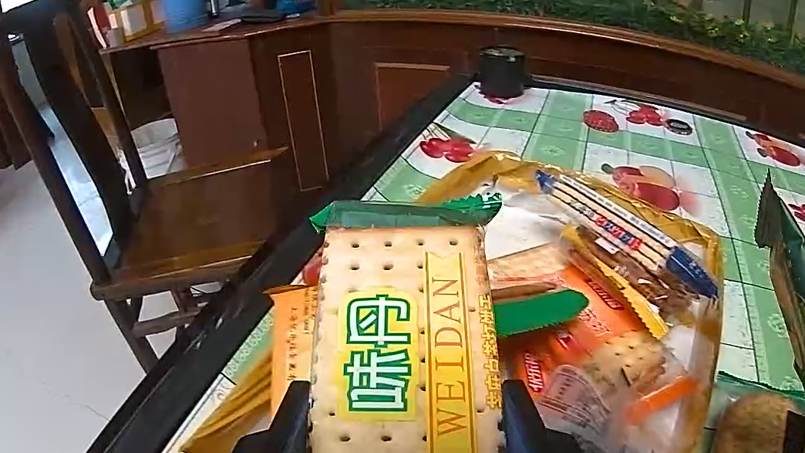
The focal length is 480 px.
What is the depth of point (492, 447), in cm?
10.0
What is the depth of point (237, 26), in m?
1.25
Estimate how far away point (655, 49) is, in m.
1.00
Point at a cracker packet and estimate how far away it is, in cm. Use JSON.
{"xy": [405, 415], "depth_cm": 10.1}
